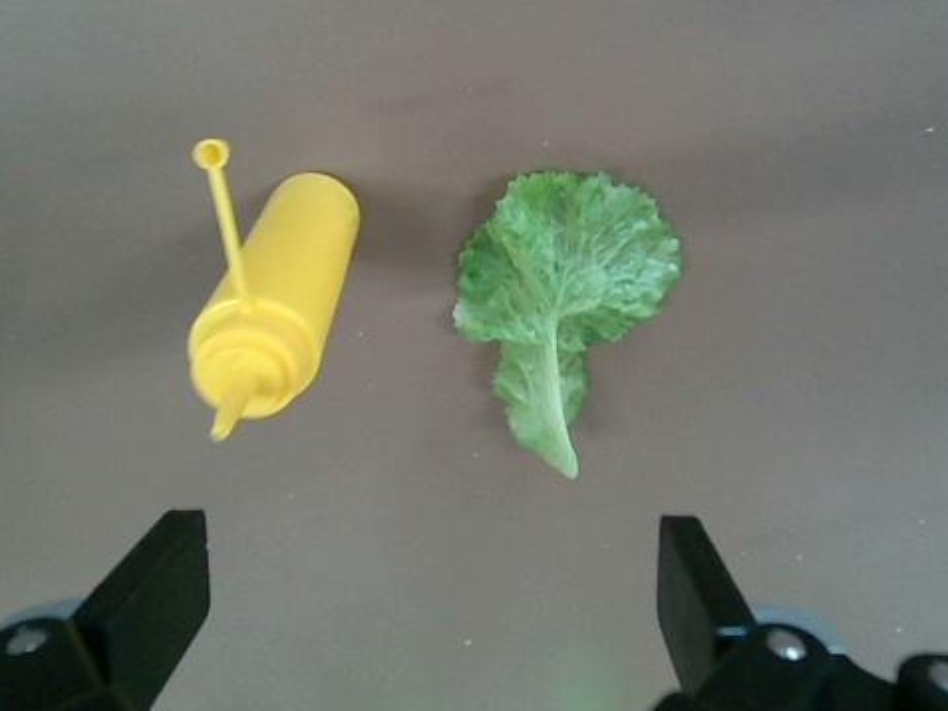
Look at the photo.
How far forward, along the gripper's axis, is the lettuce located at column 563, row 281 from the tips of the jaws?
That'd be 246mm.
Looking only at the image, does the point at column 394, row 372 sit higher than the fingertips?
Yes.
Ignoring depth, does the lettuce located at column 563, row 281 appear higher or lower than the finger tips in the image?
In the image, the lettuce located at column 563, row 281 appears higher than the finger tips.
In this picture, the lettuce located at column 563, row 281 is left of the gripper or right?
Looks like right.
